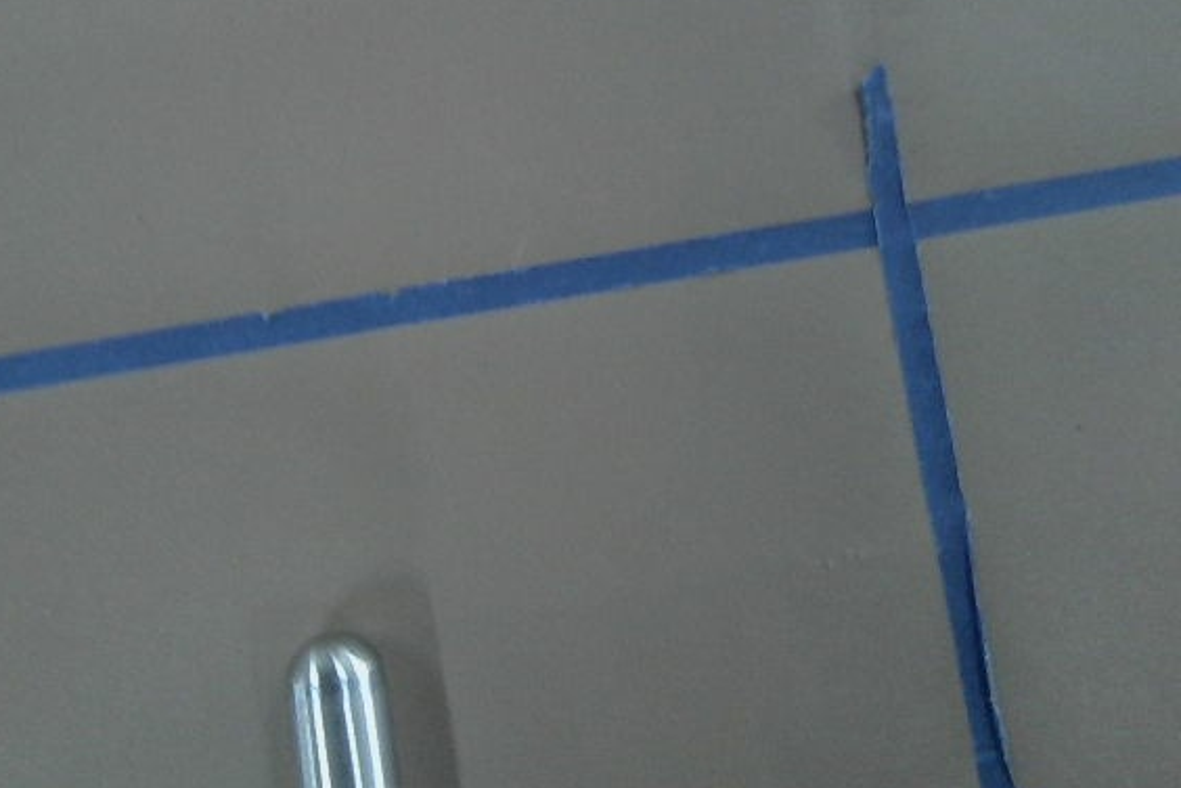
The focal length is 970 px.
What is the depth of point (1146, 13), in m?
0.257
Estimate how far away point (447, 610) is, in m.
0.252
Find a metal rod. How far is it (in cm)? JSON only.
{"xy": [342, 719], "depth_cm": 25.1}
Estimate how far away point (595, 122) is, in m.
0.258
